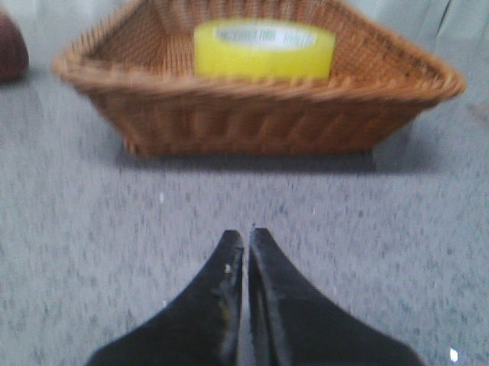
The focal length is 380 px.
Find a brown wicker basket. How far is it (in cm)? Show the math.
Pixel: (252, 115)
Endpoints: (60, 78), (463, 78)
Size in pixels = 463 - 60 = 403 px
Physical size ≈ 22.6 cm
Depth = focal length · physical size / size in pixels = 380 · 22.6 / 403 = 21.3 cm
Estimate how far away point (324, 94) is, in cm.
20.2
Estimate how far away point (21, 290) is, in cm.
16.0
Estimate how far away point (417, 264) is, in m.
0.19
